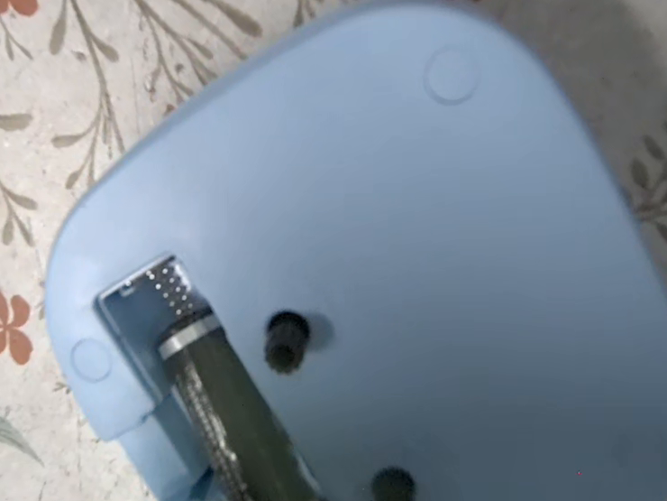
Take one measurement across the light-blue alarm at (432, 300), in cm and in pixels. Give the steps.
Actual span ≈ 8.4 cm
Edge pixels: (137, 470), (620, 194)
Apparent span = √((620 − 137)² + (470 − 194)²) = 556 px
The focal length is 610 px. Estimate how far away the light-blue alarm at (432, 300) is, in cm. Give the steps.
Depth = focal length × actual span ÷ apparent span = 610 × 8.4 ÷ 556 = 9.2 cm
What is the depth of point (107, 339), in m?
0.097
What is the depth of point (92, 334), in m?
0.097
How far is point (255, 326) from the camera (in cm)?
9.3
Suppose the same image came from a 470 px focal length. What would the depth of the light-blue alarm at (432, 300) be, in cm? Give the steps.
Depth = focal length × actual span ÷ apparent span = 470 × 8.4 ÷ 556 = 7.1 cm
